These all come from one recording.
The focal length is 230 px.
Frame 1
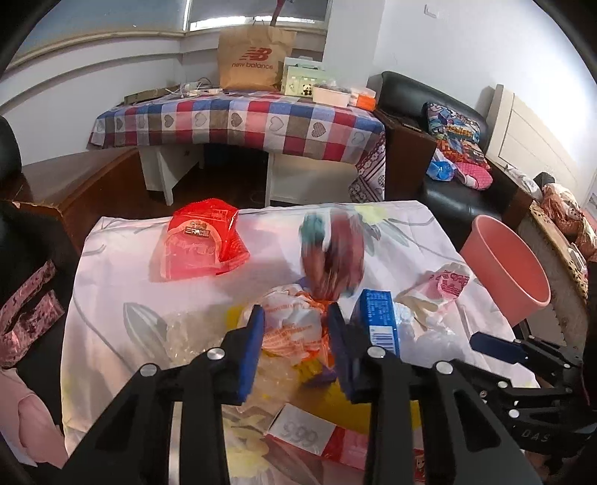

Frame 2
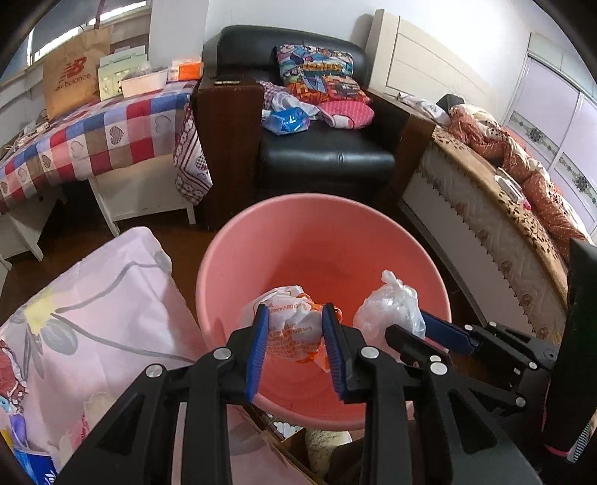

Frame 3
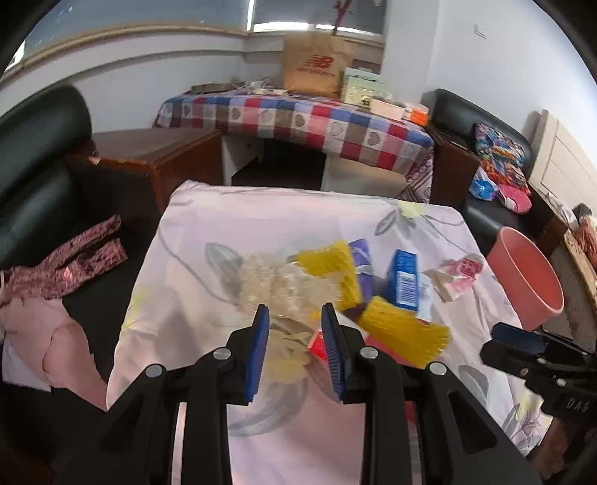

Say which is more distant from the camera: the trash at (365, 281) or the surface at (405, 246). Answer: surface at (405, 246)
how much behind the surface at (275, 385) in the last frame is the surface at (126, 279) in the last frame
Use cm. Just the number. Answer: 17.0
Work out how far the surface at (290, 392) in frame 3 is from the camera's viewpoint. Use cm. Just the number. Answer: 16.5
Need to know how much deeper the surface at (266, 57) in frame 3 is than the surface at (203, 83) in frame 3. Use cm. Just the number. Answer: 19.0
